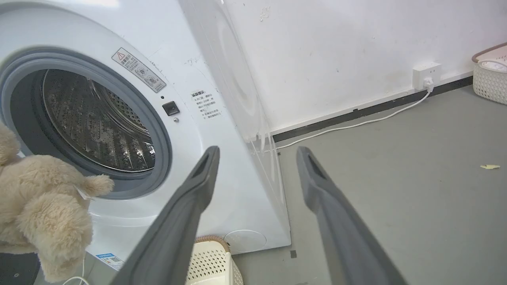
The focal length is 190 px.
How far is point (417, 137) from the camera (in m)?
0.69
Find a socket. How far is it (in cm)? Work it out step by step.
Pixel: (426, 70)
Edge pixels: (412, 76), (440, 76)
Apparent size = 440 − 412 = 28 px
Real size ≈ 10.7 cm
Distance = focal length × real size ÷ apparent size = 190 × 10.7 ÷ 28 = 72.6 cm
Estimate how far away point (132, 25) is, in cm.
24.7
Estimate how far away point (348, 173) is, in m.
0.68
